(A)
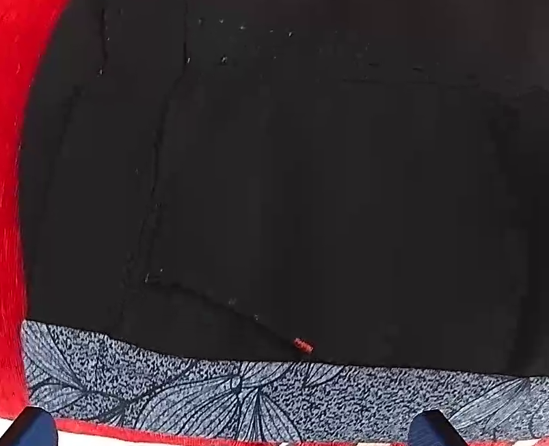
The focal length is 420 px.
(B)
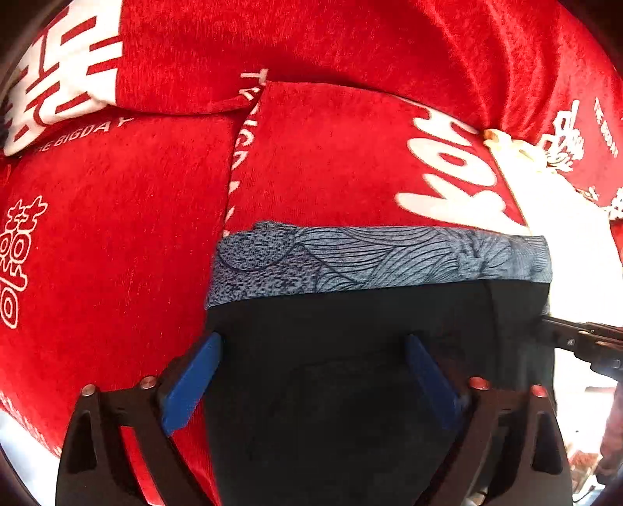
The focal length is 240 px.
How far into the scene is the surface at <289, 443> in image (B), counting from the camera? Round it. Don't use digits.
three inches
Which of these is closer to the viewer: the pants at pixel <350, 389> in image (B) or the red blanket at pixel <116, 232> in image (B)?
the pants
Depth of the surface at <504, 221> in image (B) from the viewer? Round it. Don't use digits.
eight inches
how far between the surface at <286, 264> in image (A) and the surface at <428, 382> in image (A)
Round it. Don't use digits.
three inches
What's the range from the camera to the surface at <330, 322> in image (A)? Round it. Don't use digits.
seven inches
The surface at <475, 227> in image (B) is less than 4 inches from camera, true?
no
